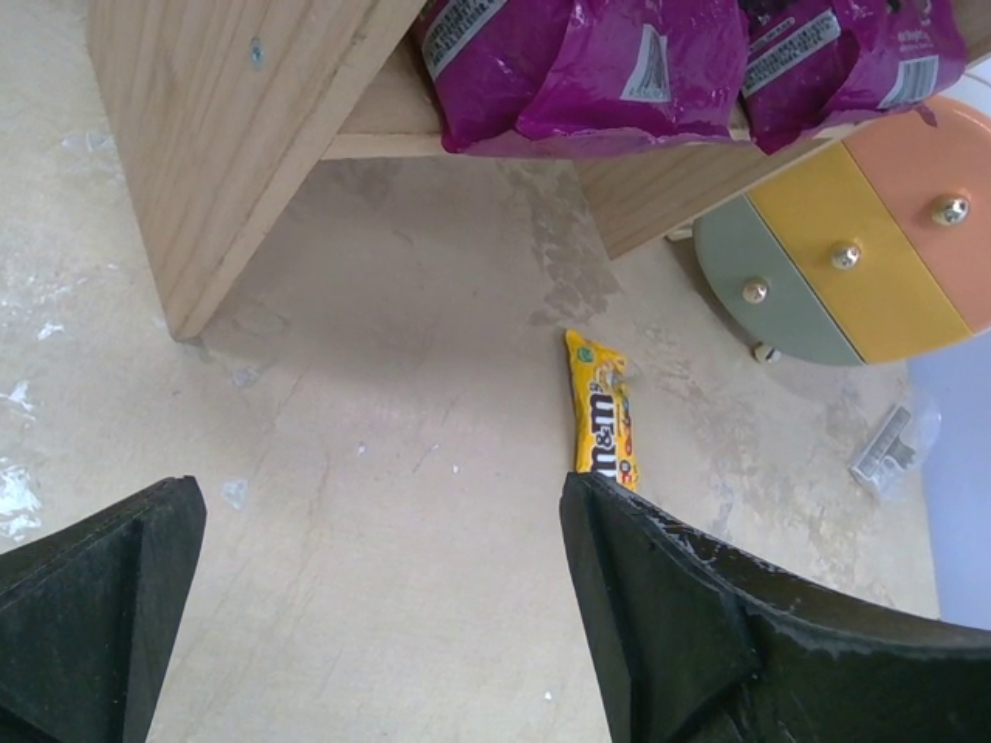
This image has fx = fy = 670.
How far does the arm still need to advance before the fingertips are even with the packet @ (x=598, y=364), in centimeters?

Approximately 28.0 centimeters

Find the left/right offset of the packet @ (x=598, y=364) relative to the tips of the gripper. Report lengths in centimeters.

15.0 centimeters to the right

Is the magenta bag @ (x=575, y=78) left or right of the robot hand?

Right

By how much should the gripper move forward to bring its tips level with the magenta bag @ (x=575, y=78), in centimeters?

Approximately 11.7 centimeters

